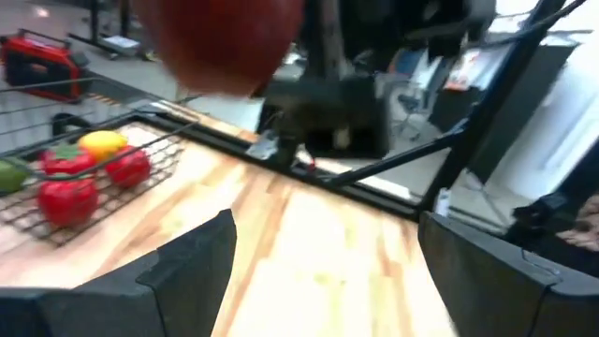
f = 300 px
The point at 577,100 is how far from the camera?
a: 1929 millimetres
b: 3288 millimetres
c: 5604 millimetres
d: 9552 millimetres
b: 3288 millimetres

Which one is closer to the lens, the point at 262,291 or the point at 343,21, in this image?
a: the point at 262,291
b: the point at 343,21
b: the point at 343,21

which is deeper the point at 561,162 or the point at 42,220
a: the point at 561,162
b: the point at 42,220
a: the point at 561,162

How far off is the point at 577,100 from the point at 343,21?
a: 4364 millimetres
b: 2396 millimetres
a: 4364 millimetres

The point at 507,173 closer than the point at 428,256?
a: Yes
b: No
b: No

